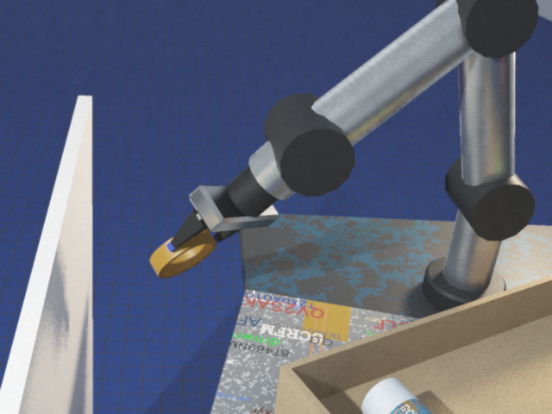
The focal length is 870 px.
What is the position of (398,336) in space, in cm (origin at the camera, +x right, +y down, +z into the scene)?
(15.8, 16.7, 111.2)

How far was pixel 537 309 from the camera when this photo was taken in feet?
4.160

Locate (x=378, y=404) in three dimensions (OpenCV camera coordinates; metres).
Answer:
(0.121, 0.234, 1.024)

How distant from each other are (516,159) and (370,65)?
2407 millimetres

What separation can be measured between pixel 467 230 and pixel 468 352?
0.171 m

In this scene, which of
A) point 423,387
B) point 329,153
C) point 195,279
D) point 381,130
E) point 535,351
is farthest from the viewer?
point 381,130

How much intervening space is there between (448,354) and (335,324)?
0.162 m

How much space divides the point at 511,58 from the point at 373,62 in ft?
0.587

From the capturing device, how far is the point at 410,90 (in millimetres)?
1053

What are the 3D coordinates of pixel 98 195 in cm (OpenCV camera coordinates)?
(-56.9, -3.7, 277.9)

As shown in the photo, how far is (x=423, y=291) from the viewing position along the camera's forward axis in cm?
131.4

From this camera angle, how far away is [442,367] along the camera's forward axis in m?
1.166

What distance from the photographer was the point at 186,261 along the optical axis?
3.988 feet

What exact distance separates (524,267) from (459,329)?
11.23 inches

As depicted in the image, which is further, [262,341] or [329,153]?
[262,341]

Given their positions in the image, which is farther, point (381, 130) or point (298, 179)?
point (381, 130)

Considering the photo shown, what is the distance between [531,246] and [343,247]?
331 mm

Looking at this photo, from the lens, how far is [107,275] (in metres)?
2.416

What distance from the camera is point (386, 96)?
104.7 cm

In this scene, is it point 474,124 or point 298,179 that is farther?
point 474,124

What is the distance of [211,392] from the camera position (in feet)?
6.772

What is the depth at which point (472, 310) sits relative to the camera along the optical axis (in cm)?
117.5

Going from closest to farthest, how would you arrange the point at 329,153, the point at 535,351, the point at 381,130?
1. the point at 329,153
2. the point at 535,351
3. the point at 381,130
